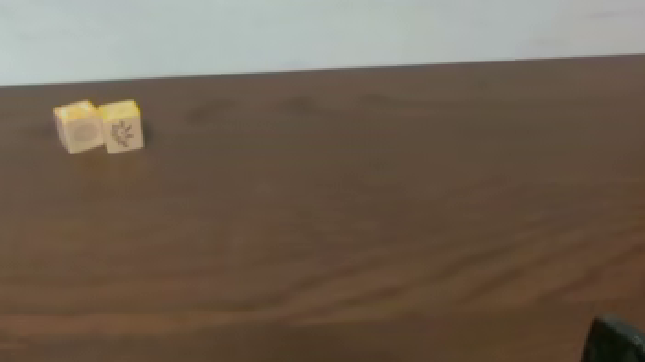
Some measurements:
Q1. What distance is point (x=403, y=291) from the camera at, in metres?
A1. About 0.351 m

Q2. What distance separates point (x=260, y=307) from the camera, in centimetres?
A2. About 33.5 cm

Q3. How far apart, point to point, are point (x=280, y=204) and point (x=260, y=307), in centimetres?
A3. About 9.8 cm

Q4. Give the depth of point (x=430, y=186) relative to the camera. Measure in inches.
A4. About 17.3 in

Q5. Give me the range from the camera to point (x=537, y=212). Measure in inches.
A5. About 16.5 in

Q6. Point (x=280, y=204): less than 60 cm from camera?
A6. Yep

